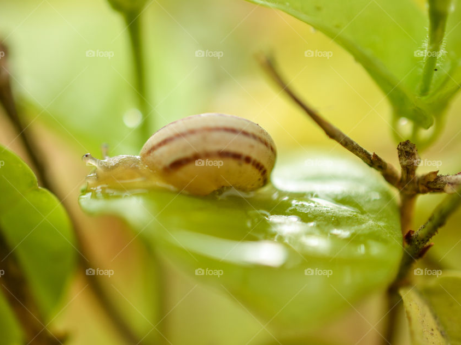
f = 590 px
depth at the green leaf located at (276,237) = 0.05 m
the green leaf located at (276,237) len = 0.03 m
the brown branch located at (332,129) → the striped shell located at (211,153) length = 0.01 m
